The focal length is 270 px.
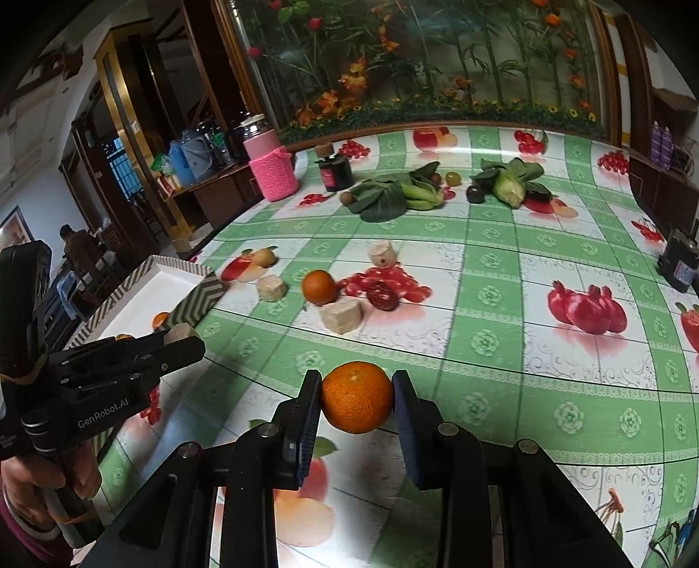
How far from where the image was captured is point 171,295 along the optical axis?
0.33 m

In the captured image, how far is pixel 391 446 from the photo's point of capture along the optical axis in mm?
145

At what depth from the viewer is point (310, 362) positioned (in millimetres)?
205

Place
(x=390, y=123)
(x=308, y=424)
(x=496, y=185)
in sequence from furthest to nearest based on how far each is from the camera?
(x=390, y=123)
(x=496, y=185)
(x=308, y=424)

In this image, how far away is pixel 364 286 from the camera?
0.25m

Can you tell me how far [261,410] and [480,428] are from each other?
15.1 cm

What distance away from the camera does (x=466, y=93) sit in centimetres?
81.2

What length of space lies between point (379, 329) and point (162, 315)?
9.91 inches

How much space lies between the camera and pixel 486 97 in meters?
0.79

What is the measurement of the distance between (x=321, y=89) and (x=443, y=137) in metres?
0.98

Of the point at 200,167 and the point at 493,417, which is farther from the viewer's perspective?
the point at 200,167

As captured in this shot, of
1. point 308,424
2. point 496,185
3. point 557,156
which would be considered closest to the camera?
point 308,424

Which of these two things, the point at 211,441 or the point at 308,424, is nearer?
the point at 308,424

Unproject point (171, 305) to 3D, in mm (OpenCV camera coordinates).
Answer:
(-249, -8, 315)

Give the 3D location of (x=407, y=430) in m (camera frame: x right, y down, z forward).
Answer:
(0.019, 0.040, 0.084)

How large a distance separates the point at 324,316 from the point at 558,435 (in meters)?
0.19

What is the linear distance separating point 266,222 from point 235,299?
20.4cm

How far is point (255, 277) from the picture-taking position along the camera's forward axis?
0.32m

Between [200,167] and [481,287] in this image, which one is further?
[200,167]

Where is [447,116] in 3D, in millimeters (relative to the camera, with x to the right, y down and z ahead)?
(426, -870, 915)

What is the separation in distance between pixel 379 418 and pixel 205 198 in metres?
1.79

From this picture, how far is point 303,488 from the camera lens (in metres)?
0.14

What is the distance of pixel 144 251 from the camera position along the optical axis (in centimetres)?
283.0
